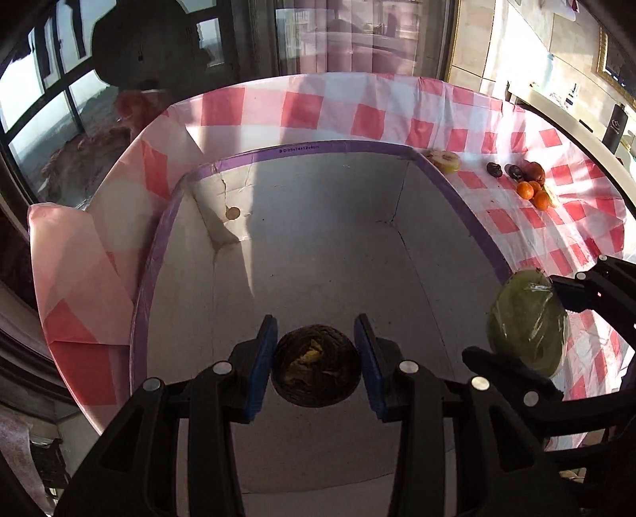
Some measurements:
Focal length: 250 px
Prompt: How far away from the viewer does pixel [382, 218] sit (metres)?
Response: 0.308 m.

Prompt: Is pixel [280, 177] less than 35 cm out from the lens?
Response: Yes.

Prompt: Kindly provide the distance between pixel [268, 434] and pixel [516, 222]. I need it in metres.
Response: 0.488 m.

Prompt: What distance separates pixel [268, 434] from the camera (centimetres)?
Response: 17.9 cm.

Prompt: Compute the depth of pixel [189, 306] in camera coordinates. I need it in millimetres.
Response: 192 mm.

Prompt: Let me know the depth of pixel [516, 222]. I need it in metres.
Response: 0.330 m.

